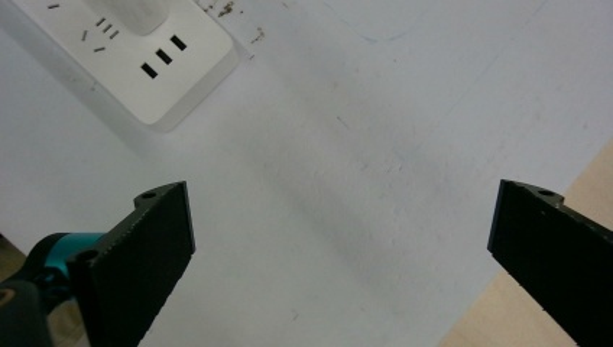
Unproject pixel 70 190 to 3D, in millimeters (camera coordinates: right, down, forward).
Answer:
(-178, 13, 235)

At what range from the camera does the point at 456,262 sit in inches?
10.00

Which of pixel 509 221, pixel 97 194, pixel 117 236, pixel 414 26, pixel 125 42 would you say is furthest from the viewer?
pixel 414 26

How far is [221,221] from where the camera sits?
0.794ft

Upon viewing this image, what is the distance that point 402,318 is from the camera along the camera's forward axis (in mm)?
248

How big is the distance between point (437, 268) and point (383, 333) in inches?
2.63

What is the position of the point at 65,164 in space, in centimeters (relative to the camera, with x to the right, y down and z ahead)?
(-18.1, -0.7, 23.5)

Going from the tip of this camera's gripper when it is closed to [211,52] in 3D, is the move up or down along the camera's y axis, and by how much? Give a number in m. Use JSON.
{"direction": "up", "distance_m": 0.091}

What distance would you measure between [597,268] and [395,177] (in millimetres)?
192

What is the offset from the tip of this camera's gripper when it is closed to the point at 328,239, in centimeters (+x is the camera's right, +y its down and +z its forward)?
(0.9, 4.6, 13.5)

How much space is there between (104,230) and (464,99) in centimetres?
30.5

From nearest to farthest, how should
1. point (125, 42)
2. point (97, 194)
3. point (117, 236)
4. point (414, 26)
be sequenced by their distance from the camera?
point (117, 236) → point (125, 42) → point (97, 194) → point (414, 26)

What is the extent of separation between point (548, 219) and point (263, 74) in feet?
0.714

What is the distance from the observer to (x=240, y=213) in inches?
9.58

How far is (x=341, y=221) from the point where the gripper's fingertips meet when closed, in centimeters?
14.2

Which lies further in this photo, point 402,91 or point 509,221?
point 402,91

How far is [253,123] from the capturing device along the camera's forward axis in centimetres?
24.8

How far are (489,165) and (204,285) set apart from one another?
24.9cm

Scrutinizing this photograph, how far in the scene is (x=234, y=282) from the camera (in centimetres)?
24.0

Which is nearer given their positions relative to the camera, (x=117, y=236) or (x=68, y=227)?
(x=117, y=236)

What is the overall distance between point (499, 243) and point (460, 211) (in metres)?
0.179

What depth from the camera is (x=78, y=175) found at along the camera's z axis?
0.236m

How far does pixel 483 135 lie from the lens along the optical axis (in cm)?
26.2

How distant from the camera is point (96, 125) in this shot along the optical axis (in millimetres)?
238

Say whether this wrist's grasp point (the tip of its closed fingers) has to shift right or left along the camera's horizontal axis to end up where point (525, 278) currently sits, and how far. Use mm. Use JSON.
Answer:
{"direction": "right", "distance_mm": 49}

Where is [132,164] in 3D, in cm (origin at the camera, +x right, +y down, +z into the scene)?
(-13.3, -0.7, 23.9)
